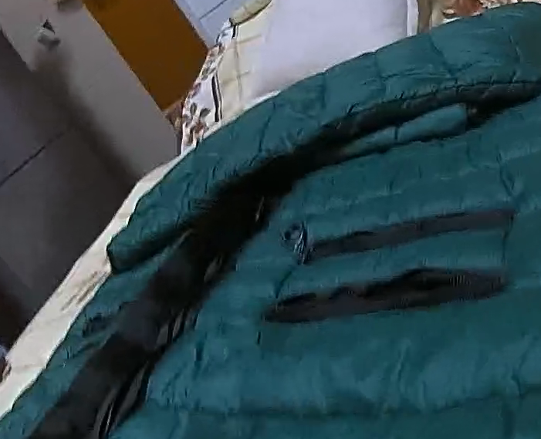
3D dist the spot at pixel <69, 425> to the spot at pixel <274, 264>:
0.138 m
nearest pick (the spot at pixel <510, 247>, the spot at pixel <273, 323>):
The spot at pixel <510, 247>
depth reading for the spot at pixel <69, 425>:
0.214 m
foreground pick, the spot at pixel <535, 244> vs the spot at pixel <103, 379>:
The spot at pixel <535, 244>
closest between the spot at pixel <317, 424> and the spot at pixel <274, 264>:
The spot at pixel <317, 424>
